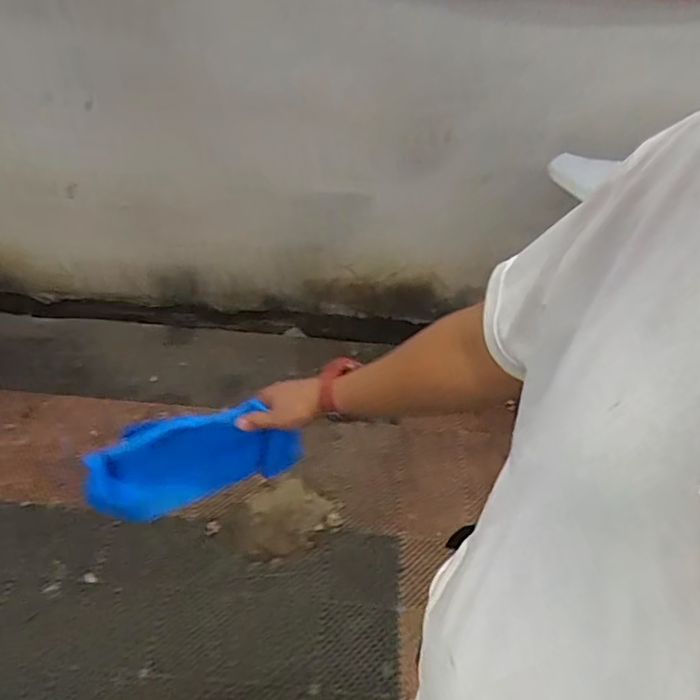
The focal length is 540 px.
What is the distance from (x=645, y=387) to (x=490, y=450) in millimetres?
1612

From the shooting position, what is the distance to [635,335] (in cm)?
26.6

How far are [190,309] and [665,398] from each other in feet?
7.180

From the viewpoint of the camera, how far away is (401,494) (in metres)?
1.656

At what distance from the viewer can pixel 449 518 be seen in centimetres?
160.1

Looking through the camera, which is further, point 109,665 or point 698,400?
point 109,665

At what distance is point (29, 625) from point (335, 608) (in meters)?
0.746

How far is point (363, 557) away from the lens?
150.1cm

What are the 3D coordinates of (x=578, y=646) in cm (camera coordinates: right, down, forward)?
(10.7, 13.9, 25.3)

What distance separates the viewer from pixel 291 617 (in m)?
1.377

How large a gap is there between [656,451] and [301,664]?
1310mm

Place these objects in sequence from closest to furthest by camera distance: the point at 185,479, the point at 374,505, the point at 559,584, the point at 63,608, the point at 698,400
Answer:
the point at 698,400
the point at 559,584
the point at 185,479
the point at 63,608
the point at 374,505

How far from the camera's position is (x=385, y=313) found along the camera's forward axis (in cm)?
215.1

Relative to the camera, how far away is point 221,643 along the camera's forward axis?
4.333ft

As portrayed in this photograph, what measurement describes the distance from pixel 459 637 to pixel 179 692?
1139 millimetres

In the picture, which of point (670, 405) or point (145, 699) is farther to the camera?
point (145, 699)

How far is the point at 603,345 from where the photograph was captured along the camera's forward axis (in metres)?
0.289

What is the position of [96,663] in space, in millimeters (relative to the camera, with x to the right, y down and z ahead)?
(-592, 732, 1262)

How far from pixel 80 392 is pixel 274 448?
1.394 metres

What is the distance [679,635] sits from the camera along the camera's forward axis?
200 mm

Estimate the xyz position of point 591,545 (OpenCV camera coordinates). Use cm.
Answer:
(11.4, 9.2, 25.6)

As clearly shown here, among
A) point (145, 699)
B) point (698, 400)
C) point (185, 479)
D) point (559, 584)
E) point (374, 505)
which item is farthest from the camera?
point (374, 505)
